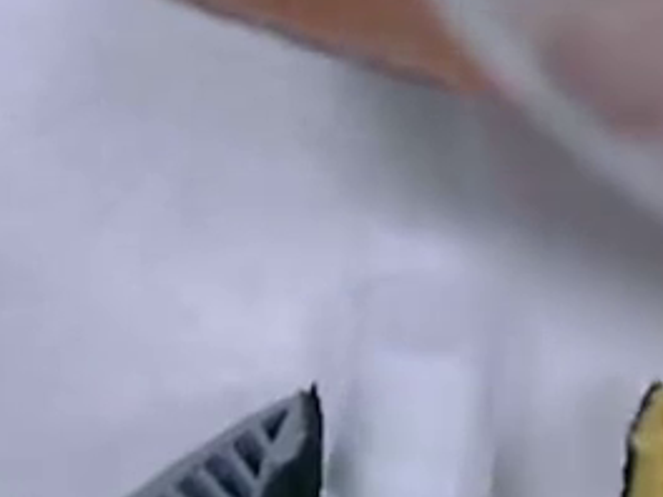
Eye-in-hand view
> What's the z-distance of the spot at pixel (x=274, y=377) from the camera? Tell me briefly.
Depth: 0.157 m.
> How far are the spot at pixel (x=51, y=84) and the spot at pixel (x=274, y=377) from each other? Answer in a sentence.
I get 0.049 m.
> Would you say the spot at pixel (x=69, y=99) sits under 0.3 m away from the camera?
yes
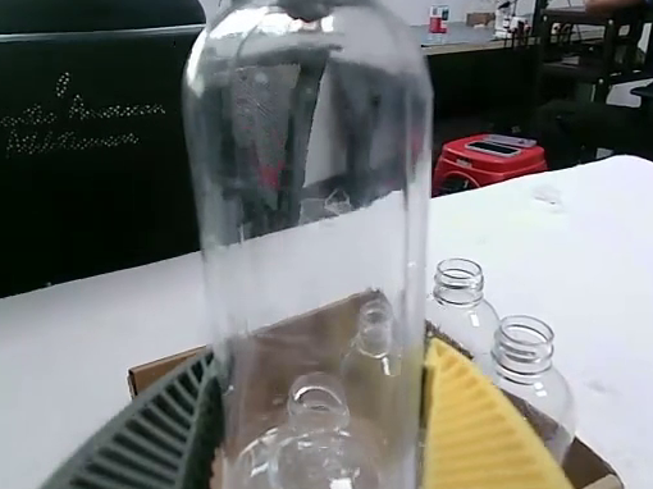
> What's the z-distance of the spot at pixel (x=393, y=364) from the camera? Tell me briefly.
Depth: 0.117 m.
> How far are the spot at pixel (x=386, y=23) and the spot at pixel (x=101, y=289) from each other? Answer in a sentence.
I get 0.402 m.
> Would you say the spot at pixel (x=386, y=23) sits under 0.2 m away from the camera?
yes
